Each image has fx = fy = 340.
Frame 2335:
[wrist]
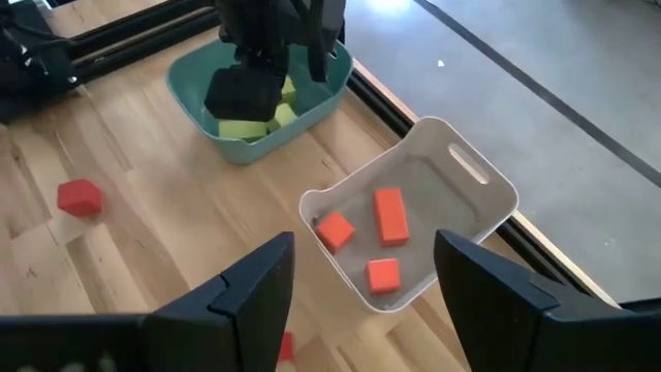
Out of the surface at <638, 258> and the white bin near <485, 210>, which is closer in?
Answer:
The white bin near <485, 210>
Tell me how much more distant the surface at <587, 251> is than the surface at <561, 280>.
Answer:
About 949 mm
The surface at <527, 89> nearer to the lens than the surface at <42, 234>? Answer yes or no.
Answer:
No
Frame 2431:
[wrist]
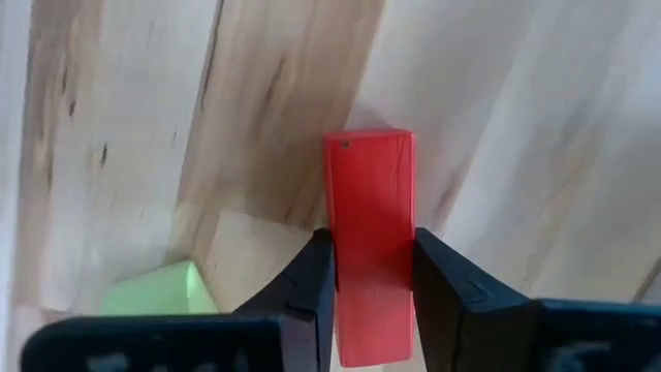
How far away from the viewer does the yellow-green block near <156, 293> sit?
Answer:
About 108 mm
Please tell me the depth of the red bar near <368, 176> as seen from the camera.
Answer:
About 88 mm
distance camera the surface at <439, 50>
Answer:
About 104 mm
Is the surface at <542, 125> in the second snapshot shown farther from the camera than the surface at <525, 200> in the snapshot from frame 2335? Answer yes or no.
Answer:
No
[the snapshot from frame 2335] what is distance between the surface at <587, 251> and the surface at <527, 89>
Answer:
About 855 mm
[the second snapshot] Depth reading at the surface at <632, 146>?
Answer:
About 122 mm
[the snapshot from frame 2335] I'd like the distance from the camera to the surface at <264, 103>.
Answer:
About 307 mm
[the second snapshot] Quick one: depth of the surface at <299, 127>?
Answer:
About 106 mm
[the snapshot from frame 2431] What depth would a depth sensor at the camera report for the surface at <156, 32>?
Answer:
About 94 mm
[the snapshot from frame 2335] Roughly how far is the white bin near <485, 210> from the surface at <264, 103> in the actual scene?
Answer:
About 273 mm
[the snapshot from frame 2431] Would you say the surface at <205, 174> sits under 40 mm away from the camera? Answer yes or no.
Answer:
No
